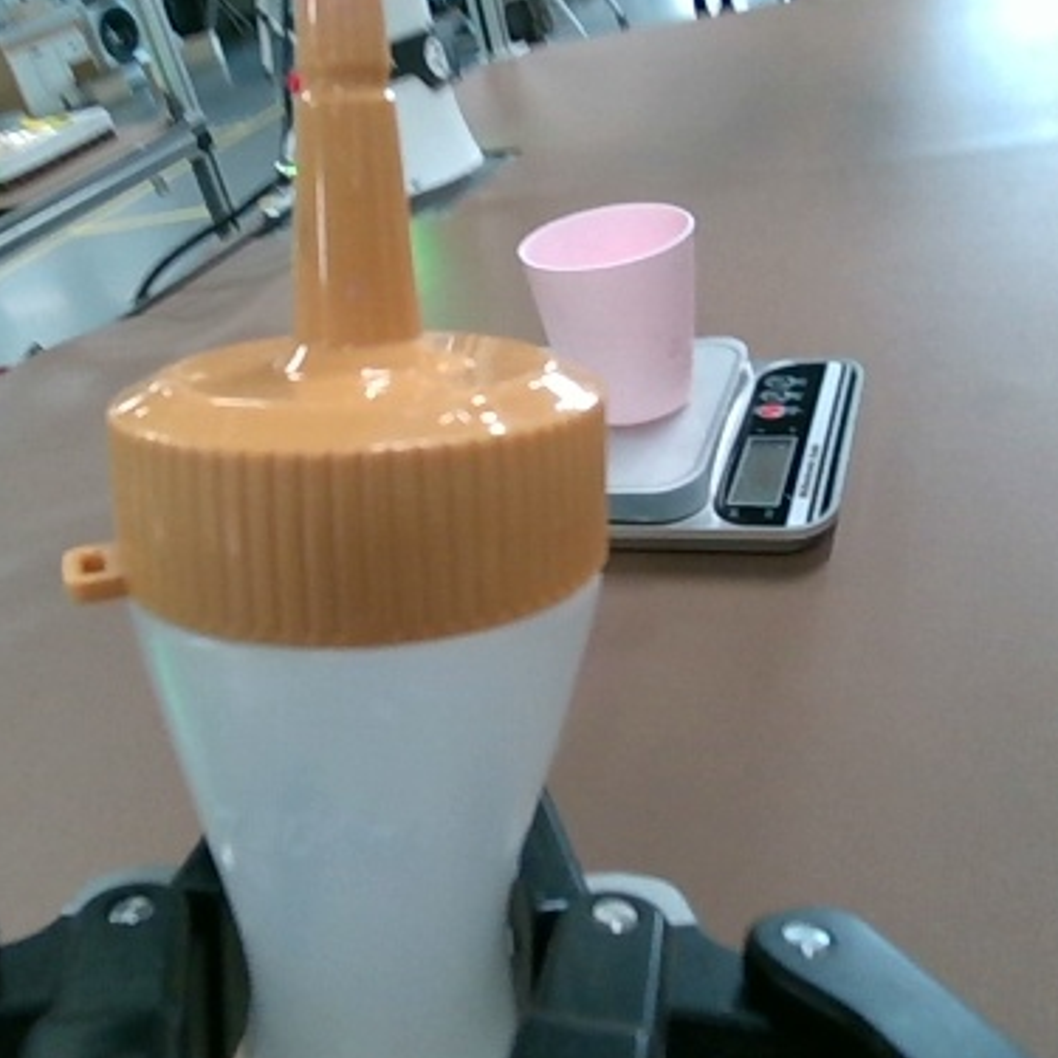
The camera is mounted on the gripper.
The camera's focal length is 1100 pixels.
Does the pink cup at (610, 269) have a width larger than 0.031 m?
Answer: yep
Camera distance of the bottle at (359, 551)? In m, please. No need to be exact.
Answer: 0.10 m
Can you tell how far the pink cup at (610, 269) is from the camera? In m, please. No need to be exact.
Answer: 0.45 m
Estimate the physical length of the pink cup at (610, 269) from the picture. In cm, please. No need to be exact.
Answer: 10 cm
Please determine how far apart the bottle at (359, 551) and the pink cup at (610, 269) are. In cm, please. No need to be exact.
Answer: 37 cm
